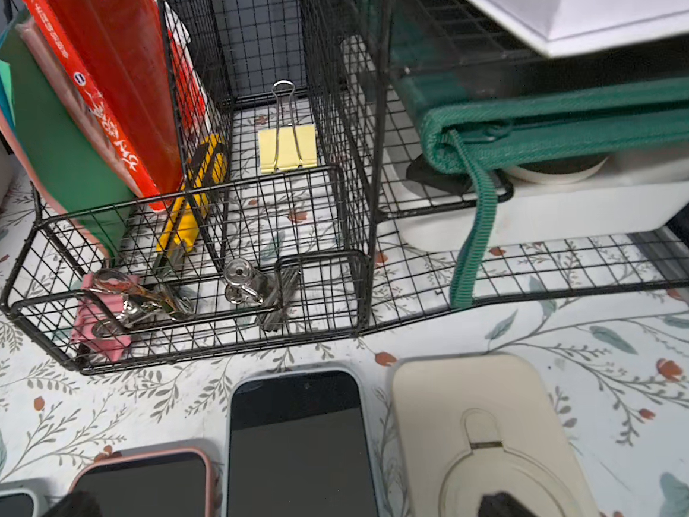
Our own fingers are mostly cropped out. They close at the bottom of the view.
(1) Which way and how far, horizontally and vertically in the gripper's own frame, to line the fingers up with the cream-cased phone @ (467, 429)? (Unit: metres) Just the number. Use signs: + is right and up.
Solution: (+0.088, -0.064)
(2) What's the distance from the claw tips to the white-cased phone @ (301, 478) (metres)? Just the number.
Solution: 0.106
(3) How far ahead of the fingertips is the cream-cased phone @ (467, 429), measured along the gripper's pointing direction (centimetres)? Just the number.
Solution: 8.9
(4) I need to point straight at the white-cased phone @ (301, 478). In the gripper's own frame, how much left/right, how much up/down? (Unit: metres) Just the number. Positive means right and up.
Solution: (+0.003, -0.078)
